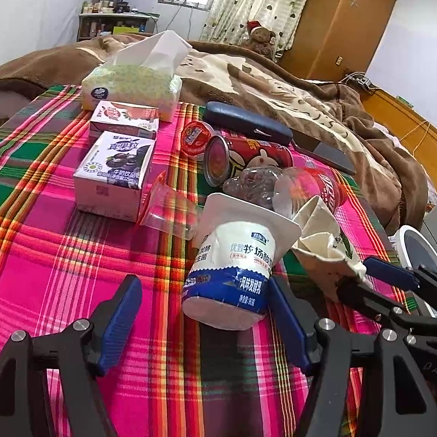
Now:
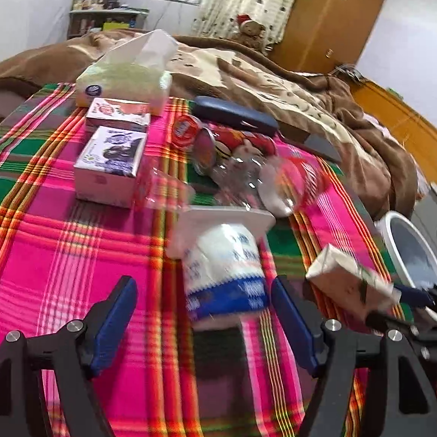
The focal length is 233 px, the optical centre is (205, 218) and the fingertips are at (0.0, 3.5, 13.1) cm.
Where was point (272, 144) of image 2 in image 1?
[288, 154]
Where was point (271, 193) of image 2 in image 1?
[287, 207]
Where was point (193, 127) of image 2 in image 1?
[205, 134]
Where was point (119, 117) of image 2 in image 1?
[125, 122]
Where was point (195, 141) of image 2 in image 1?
[207, 149]
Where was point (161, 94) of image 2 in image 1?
[171, 99]
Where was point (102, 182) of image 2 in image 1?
[104, 194]
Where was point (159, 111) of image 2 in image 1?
[168, 116]
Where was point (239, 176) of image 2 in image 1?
[253, 189]
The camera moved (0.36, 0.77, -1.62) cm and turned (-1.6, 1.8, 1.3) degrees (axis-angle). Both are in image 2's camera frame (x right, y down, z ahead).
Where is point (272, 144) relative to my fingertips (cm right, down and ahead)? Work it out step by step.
Match in image 1: (288, 154)
Lens distortion: small
Without the rotation = (288, 154) rotated by (1.6, -1.8, -1.3) degrees = (279, 146)
Shift in x = 279 − 272 = 7 px, too small to triangulate
Depth by eye ≈ 24.4 cm
Right of the camera ≈ 7.4 cm
Down from the camera ≈ -8.2 cm
Offset = (right, down, depth) − fingertips = (7.4, -8.2, 24.4) − (0.0, 3.5, 13.1) = (7.4, -11.7, 11.3) cm
If I closed now, would that point be between the fingertips? no
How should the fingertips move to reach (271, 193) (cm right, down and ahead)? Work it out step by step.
Match in image 1: (287, 207)
Lens distortion: too large to triangulate
Depth by eye ≈ 18.7 cm
Right of the camera ≈ 5.5 cm
Down from the camera ≈ -2.0 cm
Offset = (right, down, depth) − fingertips = (5.5, -2.0, 18.7) − (0.0, 3.5, 13.1) = (5.5, -5.5, 5.6) cm
If I closed now, would that point be between the fingertips? no
